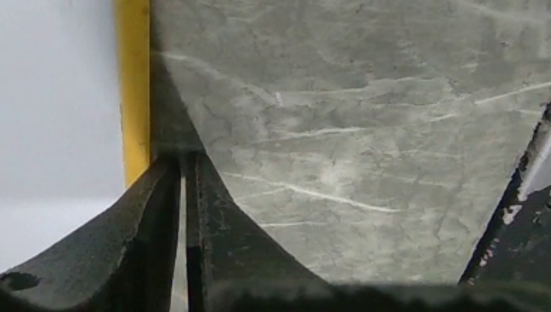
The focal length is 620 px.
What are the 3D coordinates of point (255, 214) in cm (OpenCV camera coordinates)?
(-0.6, 1.6, 17.3)

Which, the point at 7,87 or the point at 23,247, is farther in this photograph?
the point at 23,247

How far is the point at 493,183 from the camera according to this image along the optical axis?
17.8cm

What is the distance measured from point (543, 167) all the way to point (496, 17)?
6.2cm

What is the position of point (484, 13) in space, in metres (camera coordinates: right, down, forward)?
(0.041, -0.028, 0.124)

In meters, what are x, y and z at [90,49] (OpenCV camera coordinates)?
(-0.035, -0.020, 0.113)

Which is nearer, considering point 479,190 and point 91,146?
point 91,146

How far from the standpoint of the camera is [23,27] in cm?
10.6

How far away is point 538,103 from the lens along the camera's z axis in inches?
5.94

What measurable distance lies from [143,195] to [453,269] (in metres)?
0.143

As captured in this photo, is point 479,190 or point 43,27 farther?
point 479,190

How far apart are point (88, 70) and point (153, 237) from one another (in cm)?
3.7

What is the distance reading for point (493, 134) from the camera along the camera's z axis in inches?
6.26

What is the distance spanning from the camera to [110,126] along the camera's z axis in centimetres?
13.3

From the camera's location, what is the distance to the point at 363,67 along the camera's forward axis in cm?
13.1

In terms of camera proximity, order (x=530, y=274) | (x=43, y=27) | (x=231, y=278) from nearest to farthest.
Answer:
1. (x=231, y=278)
2. (x=43, y=27)
3. (x=530, y=274)

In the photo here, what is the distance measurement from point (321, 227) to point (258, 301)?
151mm

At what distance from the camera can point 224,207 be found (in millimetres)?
106

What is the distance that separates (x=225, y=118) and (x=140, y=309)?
0.059 metres

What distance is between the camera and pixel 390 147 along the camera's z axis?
15.6 centimetres

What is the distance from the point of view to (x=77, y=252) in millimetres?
84

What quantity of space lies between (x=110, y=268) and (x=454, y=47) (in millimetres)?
86

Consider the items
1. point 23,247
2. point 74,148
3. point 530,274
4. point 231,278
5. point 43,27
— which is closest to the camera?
point 231,278
